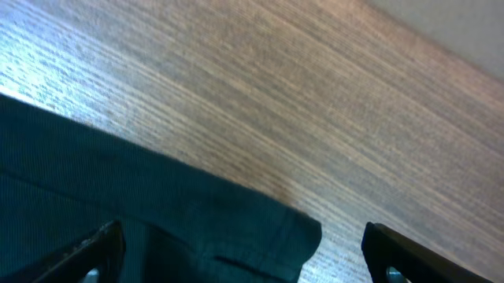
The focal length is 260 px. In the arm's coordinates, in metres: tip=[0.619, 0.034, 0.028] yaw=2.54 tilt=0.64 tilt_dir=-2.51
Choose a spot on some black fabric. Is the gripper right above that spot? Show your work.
Black fabric: pixel (210, 233)
Going straight down, the gripper lands at: (234, 222)
Offset right in the picture ≈ -0.011 m
Offset up in the picture ≈ -0.005 m
Picture right, in the arm's axes = (cos(yaw), sin(yaw)) = (cos(2.54), sin(2.54)) = (-0.824, 0.566)
Picture up, in the arm's axes = (-sin(yaw), cos(yaw)) = (-0.566, -0.824)
Move = offset right × picture right + offset up × picture up = -0.011 × (-0.824, 0.566) + (-0.005) × (-0.566, -0.824) = (0.012, -0.002) m
Goal = tip + move = (0.619, 0.034) + (0.012, -0.002) = (0.631, 0.032) m
Distance to move = √(0.012² + (-0.002)²) = 0.012 m
Lined up (within 0.02 m)? 0.012 < 0.02, so yes
